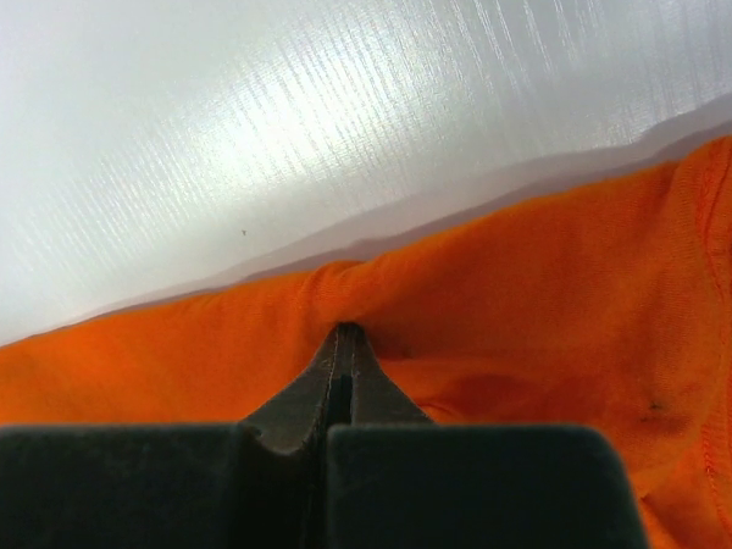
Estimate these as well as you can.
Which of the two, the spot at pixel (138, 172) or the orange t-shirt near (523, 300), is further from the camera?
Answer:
the spot at pixel (138, 172)
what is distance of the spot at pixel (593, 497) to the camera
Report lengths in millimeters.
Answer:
30 millimeters
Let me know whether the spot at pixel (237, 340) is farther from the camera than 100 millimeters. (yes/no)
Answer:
yes
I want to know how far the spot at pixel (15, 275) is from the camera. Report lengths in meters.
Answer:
0.213 meters
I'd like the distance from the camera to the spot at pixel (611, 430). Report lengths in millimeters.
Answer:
126 millimeters
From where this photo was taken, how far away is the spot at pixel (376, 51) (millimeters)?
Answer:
122 millimeters
